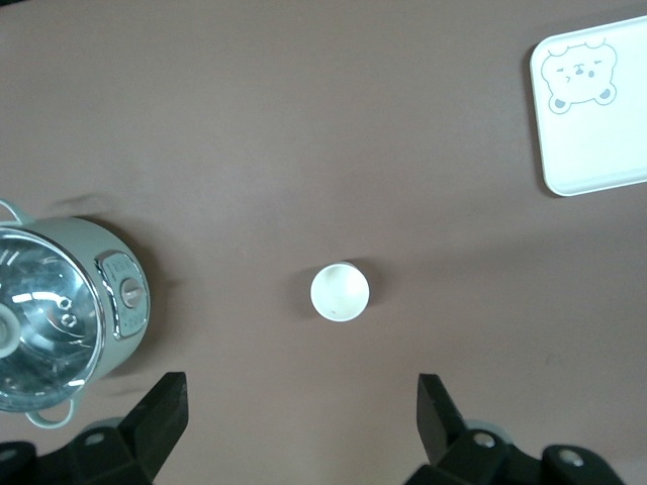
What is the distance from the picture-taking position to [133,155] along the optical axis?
1.923 feet

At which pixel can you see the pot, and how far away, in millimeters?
[76, 313], 527 millimeters

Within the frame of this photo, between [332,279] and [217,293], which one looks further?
[217,293]

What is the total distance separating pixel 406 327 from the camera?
1.975 feet

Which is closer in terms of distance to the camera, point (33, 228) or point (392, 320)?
point (33, 228)

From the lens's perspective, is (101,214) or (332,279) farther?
(101,214)

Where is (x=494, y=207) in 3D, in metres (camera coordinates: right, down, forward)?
(0.247, -0.058, 0.573)

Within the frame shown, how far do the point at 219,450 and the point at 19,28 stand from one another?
2.337ft

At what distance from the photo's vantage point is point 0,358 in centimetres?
47.1

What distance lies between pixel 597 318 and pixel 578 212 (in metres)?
0.165

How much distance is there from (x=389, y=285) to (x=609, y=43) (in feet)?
1.482

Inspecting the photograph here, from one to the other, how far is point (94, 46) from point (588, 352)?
2.854 feet

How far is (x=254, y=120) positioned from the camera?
1.877ft

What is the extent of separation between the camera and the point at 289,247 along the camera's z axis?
1.949 ft

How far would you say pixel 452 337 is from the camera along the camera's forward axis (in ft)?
1.971

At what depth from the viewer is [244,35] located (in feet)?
1.829

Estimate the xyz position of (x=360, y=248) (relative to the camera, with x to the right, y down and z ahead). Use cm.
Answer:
(5.1, 0.2, 59.0)

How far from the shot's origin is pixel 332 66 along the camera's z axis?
1.830 ft
